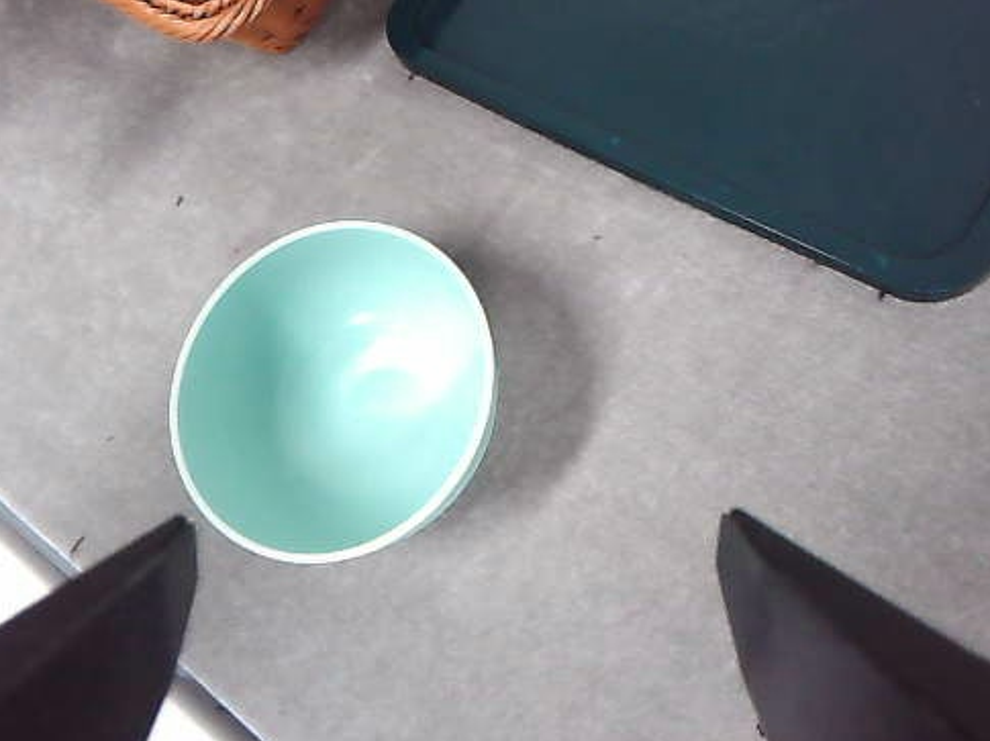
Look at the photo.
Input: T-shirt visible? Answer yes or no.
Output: No.
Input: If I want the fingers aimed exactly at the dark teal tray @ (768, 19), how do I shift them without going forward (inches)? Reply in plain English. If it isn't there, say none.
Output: You point straight at the dark teal tray @ (768, 19) after moving 4.8 inches right and 2.0 inches up.
